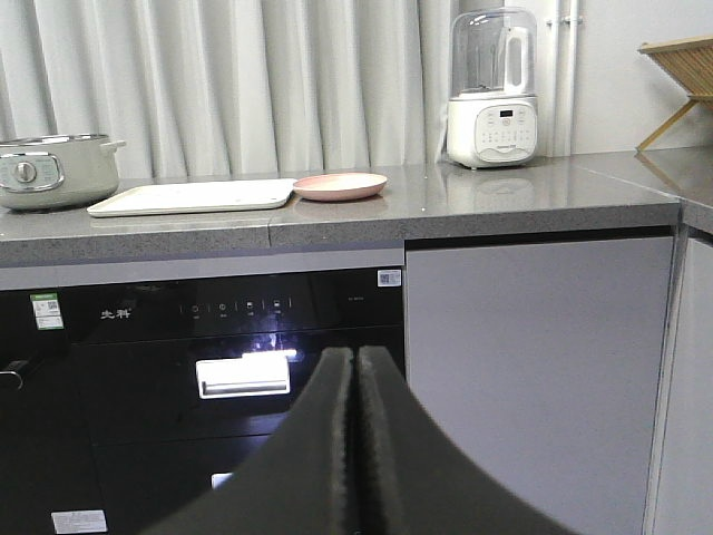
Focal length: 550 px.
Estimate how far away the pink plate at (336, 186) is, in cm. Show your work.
Physical size ≈ 18.1 cm
Opposite edges: (293, 190), (384, 183)
Size in the image = √((384 - 293)² + (190 - 183)²) = 91 px
Depth = focal length × physical size / size in the image = 550 × 18.1 / 91 = 109.4 cm
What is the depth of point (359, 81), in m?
1.462
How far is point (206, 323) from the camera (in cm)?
98.2
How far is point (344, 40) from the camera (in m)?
1.442
